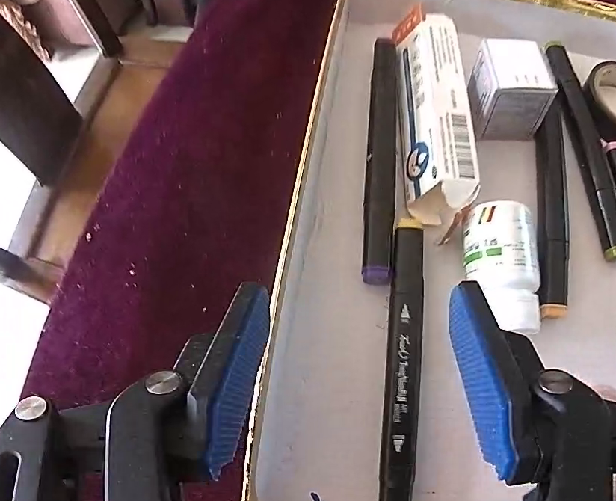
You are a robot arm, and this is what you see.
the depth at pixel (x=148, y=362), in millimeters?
209 millimeters.
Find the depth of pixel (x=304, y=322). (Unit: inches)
8.3 inches.
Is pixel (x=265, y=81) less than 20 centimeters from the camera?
No.
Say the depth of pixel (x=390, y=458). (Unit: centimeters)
18.1 centimeters.
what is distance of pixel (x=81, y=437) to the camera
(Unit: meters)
0.074 meters.
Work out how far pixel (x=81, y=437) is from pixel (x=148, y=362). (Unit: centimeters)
14.0 centimeters.
